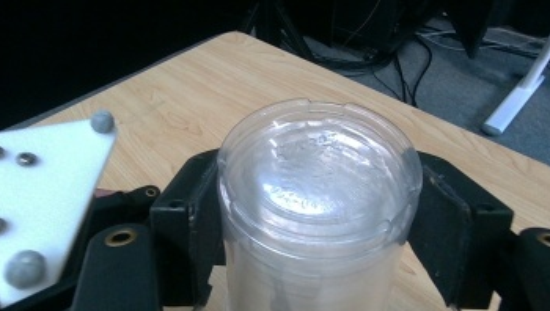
how far point column 371, row 140 from point column 497, row 264
Give it in metres. -> About 0.041 metres.
how far point column 308, row 80 from point column 184, row 225
Give it in metres. -> About 0.397 metres.
how far point column 491, row 164 from point column 214, row 16
Give it in metres. -> About 1.460 metres.
From this vantage point, how far off is point column 491, row 164 in metres? -> About 0.335 metres.
Find the distance between point column 371, row 140 and the camera. Give it in metres. -> About 0.093 metres.
What is the depth value of point column 308, row 80 in metres? -> About 0.446 metres.
i need the depth for point column 497, row 264
Give it in metres. -> About 0.069 metres.
